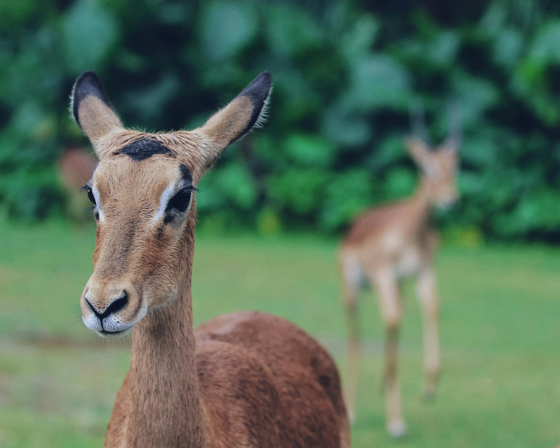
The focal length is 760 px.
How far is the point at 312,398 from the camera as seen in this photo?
3330mm

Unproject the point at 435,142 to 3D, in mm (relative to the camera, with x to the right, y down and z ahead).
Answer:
(2927, -1522, 14328)

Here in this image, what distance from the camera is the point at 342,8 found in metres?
16.8

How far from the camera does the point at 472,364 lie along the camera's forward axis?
7.74 meters

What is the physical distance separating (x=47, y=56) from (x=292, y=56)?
495cm

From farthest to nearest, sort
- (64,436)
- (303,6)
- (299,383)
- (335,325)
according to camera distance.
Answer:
(303,6) → (335,325) → (64,436) → (299,383)

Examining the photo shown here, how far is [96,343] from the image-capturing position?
7.71 metres

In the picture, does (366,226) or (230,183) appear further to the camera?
(230,183)

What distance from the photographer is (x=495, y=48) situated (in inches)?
575

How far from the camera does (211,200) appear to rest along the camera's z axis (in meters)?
14.1

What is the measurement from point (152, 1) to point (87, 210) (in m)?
13.4

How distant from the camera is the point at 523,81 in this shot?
13875 millimetres

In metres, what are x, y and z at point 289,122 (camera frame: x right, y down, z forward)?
(0.18, -1.96, 14.80)

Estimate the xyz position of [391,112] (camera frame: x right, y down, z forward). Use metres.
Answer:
(2.12, -2.14, 14.55)

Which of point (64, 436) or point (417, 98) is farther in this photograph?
point (417, 98)

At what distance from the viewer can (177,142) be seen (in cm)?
259

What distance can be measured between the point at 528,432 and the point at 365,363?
85.6 inches

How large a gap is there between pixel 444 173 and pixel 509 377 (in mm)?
2153

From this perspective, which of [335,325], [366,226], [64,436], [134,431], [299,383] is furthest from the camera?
[335,325]

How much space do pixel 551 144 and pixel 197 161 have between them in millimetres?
12702

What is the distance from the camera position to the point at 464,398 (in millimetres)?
6820

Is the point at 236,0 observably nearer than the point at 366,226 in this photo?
No

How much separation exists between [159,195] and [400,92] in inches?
496
